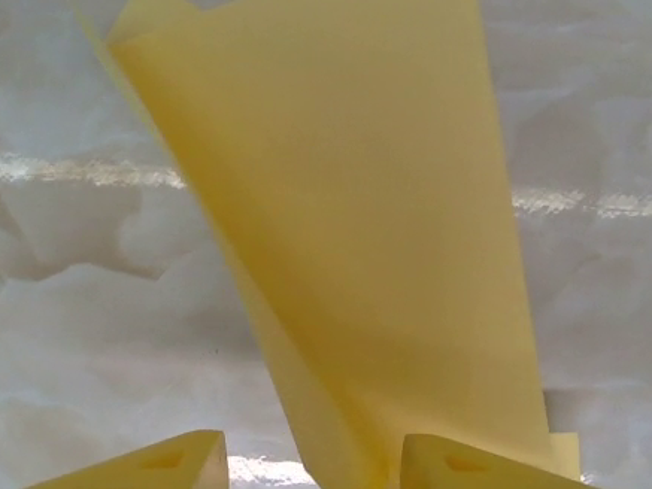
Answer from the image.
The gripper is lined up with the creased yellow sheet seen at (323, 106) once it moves 1 mm right and 45 mm up.
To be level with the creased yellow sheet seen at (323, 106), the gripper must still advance 49 mm.
